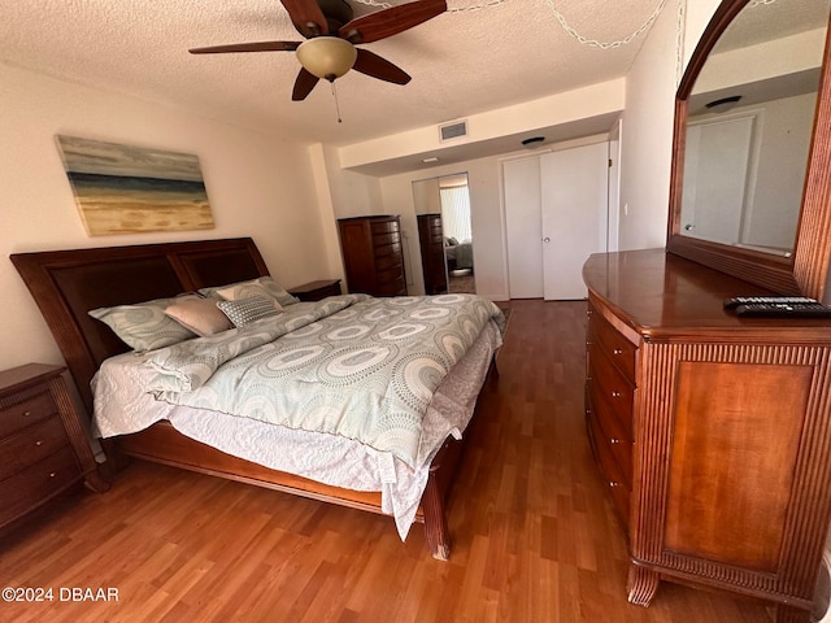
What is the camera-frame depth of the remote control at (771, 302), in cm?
82.6
